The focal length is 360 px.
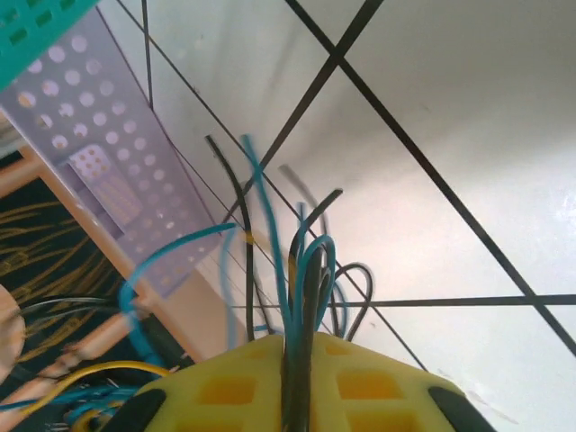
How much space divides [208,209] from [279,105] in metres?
0.20

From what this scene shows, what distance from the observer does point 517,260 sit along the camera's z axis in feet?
0.35

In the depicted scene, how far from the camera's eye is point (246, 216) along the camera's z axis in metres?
0.27

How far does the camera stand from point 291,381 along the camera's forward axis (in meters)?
0.07

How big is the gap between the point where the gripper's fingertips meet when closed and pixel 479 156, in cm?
7.2

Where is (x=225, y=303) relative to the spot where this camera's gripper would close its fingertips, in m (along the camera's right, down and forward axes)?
(-0.122, 0.127, 0.590)

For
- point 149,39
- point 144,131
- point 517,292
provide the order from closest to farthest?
1. point 517,292
2. point 149,39
3. point 144,131

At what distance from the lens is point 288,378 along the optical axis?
69 millimetres

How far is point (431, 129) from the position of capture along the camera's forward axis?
102 millimetres

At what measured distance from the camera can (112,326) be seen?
67.7 centimetres

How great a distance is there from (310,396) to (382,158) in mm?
86

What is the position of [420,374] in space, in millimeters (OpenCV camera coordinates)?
(25, 30, 68)

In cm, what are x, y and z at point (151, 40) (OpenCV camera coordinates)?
(-7.7, -10.2, 20.0)

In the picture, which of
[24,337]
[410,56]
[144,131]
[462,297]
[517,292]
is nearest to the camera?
[410,56]

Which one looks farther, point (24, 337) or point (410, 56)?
point (24, 337)

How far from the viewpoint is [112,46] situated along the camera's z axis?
0.24 m

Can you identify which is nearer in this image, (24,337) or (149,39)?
(149,39)

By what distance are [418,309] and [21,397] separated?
73.5 cm

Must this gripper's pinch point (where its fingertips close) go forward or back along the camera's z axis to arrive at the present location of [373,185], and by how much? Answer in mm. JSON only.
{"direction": "forward", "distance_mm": 44}

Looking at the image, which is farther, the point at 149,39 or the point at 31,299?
the point at 31,299

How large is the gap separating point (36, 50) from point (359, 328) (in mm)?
236

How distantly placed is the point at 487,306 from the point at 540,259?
0.04 m

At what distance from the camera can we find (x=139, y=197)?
0.28m

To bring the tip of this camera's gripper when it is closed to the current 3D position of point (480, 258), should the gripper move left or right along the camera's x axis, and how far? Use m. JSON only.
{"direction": "right", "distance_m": 0.063}

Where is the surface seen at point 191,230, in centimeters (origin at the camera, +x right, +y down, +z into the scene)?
(-9.0, 1.0, 33.1)

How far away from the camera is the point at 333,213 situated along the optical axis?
0.17 metres

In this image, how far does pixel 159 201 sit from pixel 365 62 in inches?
9.25
